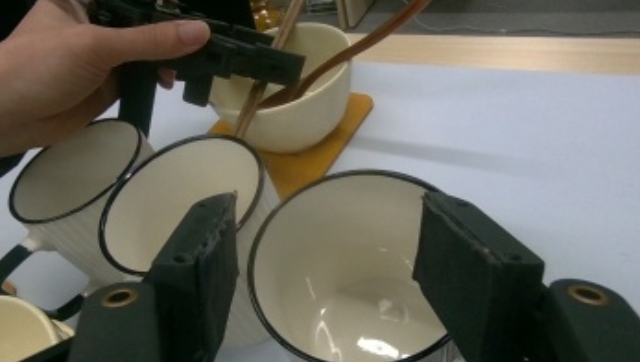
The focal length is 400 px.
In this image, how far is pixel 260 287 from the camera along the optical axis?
161 millimetres

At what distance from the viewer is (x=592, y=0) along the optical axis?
159.5 cm

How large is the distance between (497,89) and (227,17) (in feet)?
4.610

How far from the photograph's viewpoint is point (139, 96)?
0.262 metres

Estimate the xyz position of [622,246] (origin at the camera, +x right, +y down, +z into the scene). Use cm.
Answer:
(16.8, 3.7, 23.3)

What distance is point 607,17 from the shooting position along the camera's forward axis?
1.509 m

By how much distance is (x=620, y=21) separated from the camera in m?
1.477

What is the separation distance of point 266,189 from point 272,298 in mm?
51

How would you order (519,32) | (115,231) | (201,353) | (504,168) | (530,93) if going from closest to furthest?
(201,353) < (115,231) < (504,168) < (530,93) < (519,32)

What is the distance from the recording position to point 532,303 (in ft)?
0.231

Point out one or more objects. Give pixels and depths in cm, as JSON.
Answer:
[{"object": "orange coaster", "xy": [321, 157], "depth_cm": 32.5}]

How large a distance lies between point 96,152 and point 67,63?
0.086 metres

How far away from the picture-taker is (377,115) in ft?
1.161

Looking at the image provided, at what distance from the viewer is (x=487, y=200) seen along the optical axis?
271 millimetres

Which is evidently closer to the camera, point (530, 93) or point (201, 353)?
point (201, 353)

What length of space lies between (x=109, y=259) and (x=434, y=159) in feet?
0.749

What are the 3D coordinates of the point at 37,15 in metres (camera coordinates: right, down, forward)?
(-0.158, -0.092, 0.215)

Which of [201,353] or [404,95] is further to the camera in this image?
[404,95]
